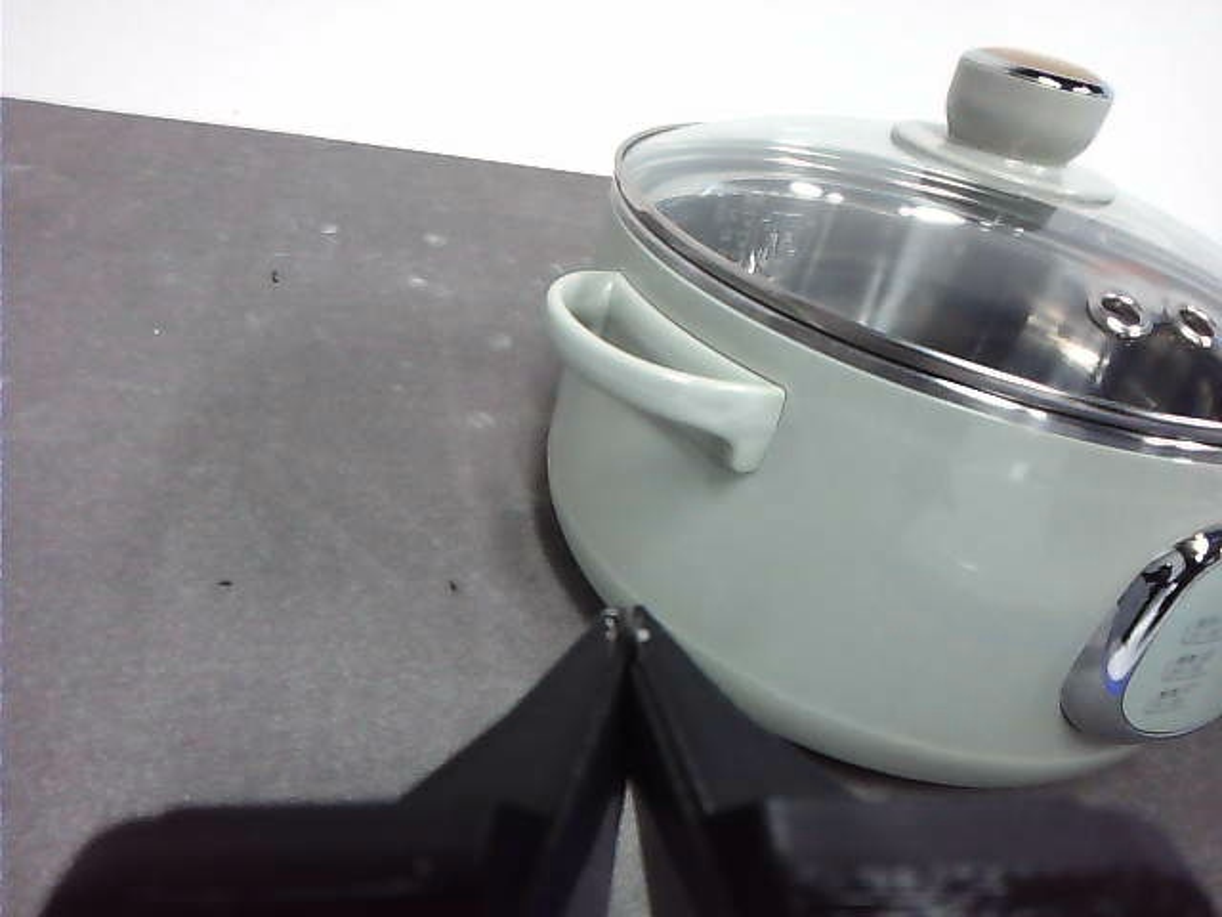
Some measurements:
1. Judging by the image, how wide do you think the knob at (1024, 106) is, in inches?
1.8 inches
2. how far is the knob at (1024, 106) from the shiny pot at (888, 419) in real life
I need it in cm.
11.9 centimeters
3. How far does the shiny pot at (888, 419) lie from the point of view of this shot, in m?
0.203 meters
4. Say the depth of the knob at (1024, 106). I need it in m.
0.253 meters
